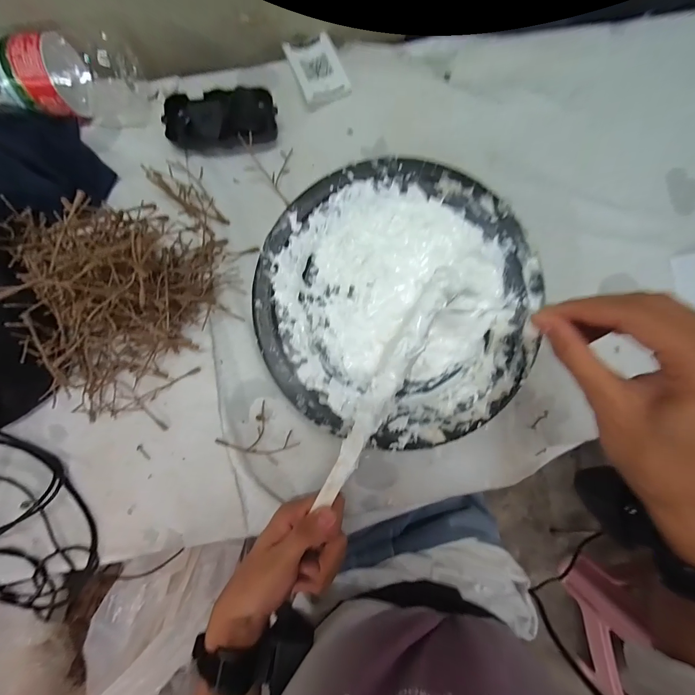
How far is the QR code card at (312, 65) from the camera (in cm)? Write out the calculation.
Edges: (286, 42), (314, 106)
Physical size ≈ 7.4 cm
Size in pixels = √((314 − 286)² + (106 − 42)²) = 70 px
Focal length ≈ 330 px
Distance from the camera = focal length × physical size / size in pixels = 330 × 7.4 / 70 = 34.9 cm
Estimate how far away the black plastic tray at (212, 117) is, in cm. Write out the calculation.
Edges: (161, 120), (277, 113)
Physical size ≈ 11.9 cm
Size in pixels = √((277 − 161)² + (120 − 113)²) = 116 px
Distance from the camera = focal length × physical size / size in pixels = 330 × 11.9 / 116 = 33.9 cm
